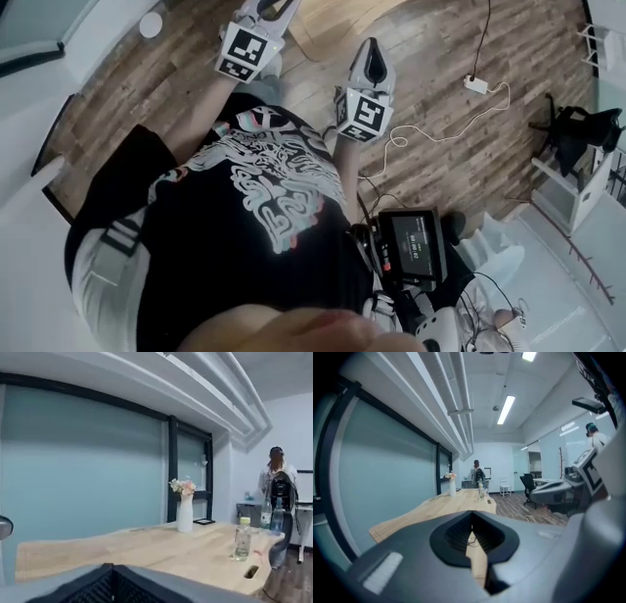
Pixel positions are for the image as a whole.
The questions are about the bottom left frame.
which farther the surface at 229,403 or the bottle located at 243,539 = The surface at 229,403
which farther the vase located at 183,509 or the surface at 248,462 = The surface at 248,462
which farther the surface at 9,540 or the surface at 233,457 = The surface at 233,457
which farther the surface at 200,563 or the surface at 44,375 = The surface at 44,375
